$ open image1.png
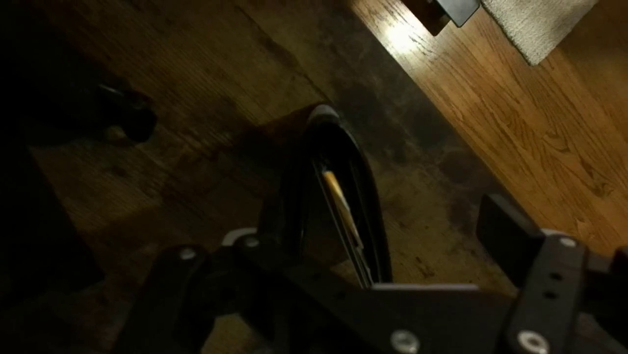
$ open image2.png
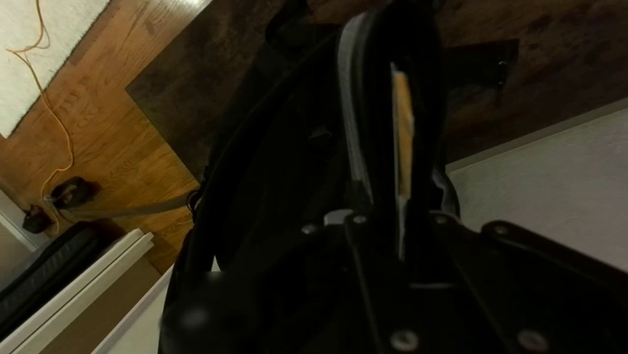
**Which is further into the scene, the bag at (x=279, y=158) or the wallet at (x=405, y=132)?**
bag

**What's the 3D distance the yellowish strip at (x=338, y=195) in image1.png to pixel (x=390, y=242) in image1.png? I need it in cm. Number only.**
7.0

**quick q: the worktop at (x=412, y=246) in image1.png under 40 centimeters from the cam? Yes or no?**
yes

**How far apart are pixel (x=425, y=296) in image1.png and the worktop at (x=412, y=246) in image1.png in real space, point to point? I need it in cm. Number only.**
19.0

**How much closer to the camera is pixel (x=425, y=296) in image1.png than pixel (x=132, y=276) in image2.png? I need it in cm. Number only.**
244.4

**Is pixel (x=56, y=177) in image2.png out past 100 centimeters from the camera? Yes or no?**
yes

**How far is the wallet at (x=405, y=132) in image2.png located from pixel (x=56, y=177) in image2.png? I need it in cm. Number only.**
293.9

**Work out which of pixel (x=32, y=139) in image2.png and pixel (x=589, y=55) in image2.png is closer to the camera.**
pixel (x=589, y=55) in image2.png

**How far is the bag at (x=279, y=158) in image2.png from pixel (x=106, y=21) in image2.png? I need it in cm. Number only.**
171.3

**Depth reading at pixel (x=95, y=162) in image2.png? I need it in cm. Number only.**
223.6

